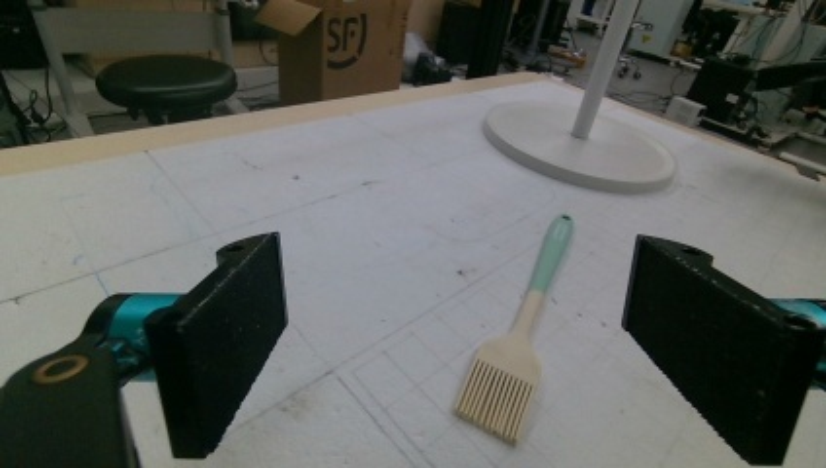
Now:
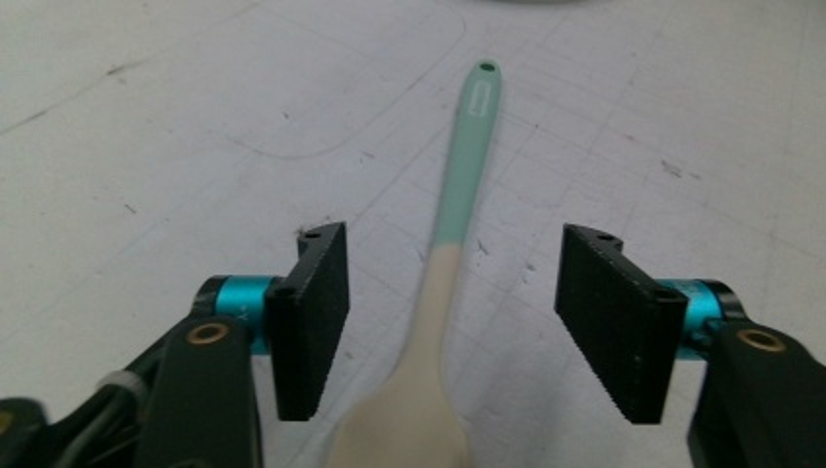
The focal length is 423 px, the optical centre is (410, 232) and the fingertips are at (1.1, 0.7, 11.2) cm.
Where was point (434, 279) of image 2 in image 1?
[528, 305]
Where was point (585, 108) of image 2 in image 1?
[623, 250]
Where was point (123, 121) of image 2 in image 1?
[371, 206]
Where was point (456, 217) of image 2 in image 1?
[542, 280]
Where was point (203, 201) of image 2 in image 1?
[412, 249]
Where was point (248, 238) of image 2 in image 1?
[434, 269]
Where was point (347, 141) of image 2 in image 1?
[484, 238]
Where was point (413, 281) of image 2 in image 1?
[517, 305]
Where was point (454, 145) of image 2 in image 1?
[543, 251]
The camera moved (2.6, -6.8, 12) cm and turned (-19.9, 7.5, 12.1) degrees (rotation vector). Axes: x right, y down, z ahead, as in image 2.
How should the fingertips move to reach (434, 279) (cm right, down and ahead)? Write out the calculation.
Match in image 1: (528, 305)
Lens distortion: small
Corrected for the turn = (528, 305) rotated by (19.9, -7.5, -12.1) degrees = (468, 137)
Disparity in y = 137 - 279 = -142 px
Pixels from centre = 137 - 232 = -95 px
Depth = (focal length * move down - pixels from centre * move ahead) / disparity = (423 * (-6.8) - (-95) * 12) / (-142) = (-2876.4 - (-1140)) / (-142) = -1736.4 / (-142) = 12.2 cm
Right of the camera = (x - centre x) * depth / focal length = (434 - 410) * 12.2 / 423 = 0.7 cm
Down from the camera = (y - centre y) * depth / focal length = (279 - 232) * 12.2 / 423 = 1.4 cm
Offset = (right, down, depth) - fingertips = (0.7, 1.4, 12.2) - (1.1, 0.7, 11.2) = (-0.4, 0.7, 1.0) cm
Is that point where the fingertips would close? maybe
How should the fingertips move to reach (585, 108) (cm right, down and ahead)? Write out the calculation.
Match in image 1: (623, 250)
Lens distortion: small
Corrected for the turn = (623, 250) rotated by (19.9, -7.5, -12.1) degrees = (552, 62)
Disparity in y = 62 - 108 = -46 px
Pixels from centre = 62 - 232 = -170 px
Depth = (focal length * move down - pixels from centre * move ahead) / disparity = (423 * (-6.8) - (-170) * 12) / (-46) = (-2876.4 - (-2040)) / (-46) = -836.4 / (-46) = 18.2 cm
Right of the camera = (x - centre x) * depth / focal length = (585 - 410) * 18.2 / 423 = 7.5 cm
Down from the camera = (y - centre y) * depth / focal length = (108 - 232) * 18.2 / 423 = -5.3 cm
Offset = (right, down, depth) - fingertips = (7.5, -5.3, 18.2) - (1.1, 0.7, 11.2) = (6.4, -6.0, 7.0) cm
Is that point where the fingertips would close? no
